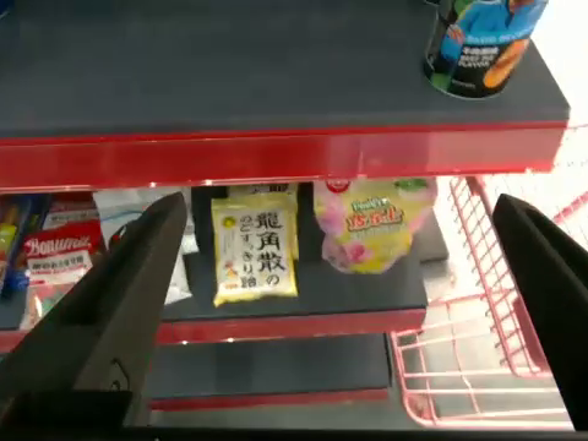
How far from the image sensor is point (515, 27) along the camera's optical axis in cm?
23.4

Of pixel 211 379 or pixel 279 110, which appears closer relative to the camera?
pixel 279 110

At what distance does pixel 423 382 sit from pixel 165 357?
25.47 inches

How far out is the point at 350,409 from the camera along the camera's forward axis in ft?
3.45

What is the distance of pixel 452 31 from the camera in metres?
0.25

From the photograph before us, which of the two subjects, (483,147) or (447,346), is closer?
(483,147)

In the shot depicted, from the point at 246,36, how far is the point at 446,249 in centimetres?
104.0

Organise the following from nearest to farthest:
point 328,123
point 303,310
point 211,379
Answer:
point 328,123 < point 303,310 < point 211,379

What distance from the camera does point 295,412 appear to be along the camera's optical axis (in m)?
1.05

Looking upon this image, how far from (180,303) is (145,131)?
417 mm

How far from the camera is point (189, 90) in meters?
0.29

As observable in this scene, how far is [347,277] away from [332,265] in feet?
0.10

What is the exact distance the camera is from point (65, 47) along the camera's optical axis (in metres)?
0.33

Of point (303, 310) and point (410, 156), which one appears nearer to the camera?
point (410, 156)

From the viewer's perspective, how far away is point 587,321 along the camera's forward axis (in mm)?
80

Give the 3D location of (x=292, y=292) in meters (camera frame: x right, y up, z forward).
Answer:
(-0.002, -0.114, 0.636)

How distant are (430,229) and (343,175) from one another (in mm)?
1020

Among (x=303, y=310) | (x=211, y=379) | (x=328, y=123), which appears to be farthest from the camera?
(x=211, y=379)

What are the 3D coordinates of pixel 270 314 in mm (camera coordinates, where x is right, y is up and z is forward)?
(-37, -148, 631)

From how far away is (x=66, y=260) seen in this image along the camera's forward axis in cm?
65.8

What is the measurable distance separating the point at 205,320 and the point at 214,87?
42.7 cm

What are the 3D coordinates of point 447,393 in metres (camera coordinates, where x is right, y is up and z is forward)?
(0.389, -0.440, 0.996)

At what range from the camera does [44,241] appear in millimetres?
675
